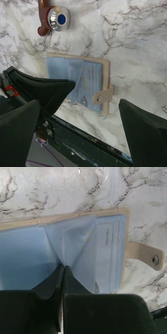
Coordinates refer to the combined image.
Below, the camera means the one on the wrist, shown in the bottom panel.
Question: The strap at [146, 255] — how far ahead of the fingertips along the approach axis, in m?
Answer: Roughly 0.011 m.

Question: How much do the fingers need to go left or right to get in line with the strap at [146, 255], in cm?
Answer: Roughly 9.1 cm right.

